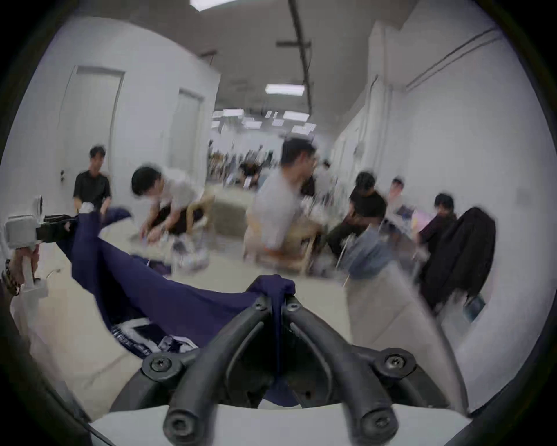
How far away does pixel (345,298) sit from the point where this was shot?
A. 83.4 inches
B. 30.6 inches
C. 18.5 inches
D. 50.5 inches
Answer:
B
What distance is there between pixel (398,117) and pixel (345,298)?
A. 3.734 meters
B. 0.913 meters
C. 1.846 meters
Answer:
A
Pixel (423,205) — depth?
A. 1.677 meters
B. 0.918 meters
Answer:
A
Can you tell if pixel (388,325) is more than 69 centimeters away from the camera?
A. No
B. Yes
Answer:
A
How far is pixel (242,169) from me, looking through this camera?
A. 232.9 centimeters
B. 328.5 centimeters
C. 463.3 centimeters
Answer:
B
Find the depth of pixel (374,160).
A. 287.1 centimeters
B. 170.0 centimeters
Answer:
A
